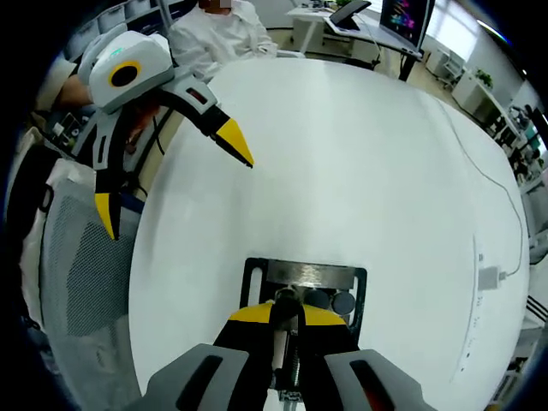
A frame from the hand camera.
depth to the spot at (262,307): 9.6 cm
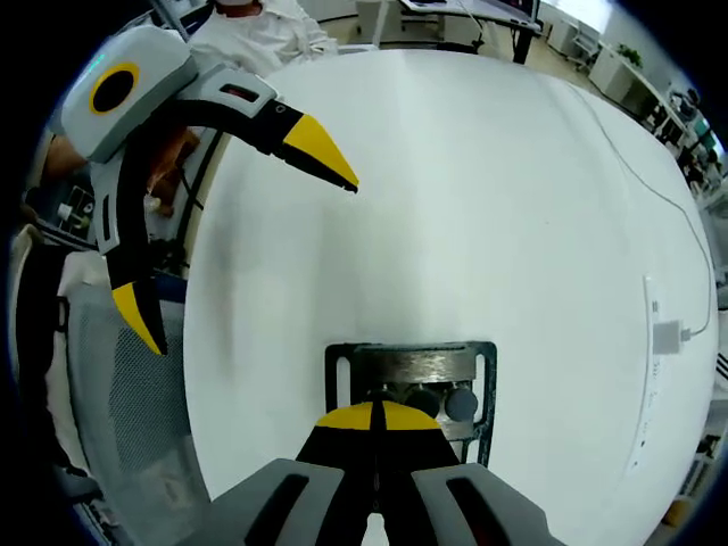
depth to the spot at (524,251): 18.8 cm
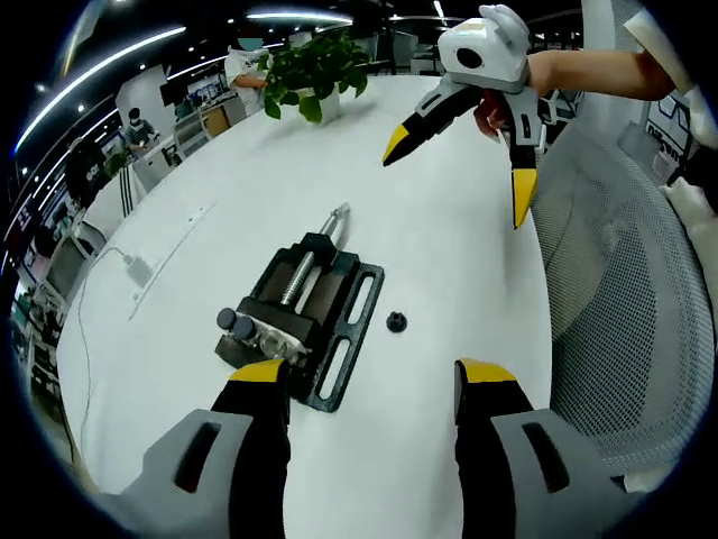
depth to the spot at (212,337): 21.8 cm
